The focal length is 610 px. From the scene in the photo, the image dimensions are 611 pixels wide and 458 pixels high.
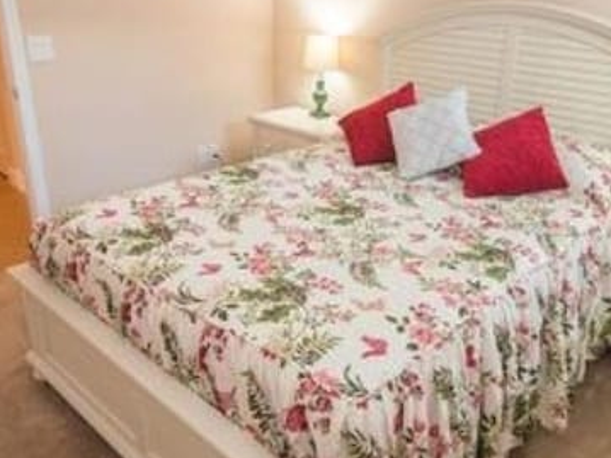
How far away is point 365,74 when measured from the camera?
3.72 meters

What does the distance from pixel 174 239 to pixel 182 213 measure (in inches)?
8.4

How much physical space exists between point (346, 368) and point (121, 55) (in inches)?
108

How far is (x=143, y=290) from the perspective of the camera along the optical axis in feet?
5.93

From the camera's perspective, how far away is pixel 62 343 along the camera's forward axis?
222 cm

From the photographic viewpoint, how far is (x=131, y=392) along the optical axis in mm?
1884

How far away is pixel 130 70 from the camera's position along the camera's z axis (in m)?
3.59

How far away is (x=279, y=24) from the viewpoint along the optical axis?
164 inches

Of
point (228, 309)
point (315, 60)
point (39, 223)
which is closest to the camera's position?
point (228, 309)

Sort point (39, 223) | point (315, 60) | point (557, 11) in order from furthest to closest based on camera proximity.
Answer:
point (315, 60), point (557, 11), point (39, 223)

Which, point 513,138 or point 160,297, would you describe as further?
point 513,138

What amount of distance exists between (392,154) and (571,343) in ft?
3.95

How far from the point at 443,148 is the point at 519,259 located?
0.86m

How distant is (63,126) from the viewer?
3.39 metres

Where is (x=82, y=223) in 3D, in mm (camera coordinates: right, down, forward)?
(-764, -18, 2151)

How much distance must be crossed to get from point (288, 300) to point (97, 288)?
680 mm

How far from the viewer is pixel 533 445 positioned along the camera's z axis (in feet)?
6.97

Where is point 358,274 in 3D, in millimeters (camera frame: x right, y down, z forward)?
(159, 136, 1809)

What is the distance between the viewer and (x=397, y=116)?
281 centimetres

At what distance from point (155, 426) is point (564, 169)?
182cm

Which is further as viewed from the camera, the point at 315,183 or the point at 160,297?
the point at 315,183

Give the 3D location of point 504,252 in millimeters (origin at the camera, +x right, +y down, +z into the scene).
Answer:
(648, 77, 1949)

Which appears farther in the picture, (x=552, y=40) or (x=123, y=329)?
(x=552, y=40)
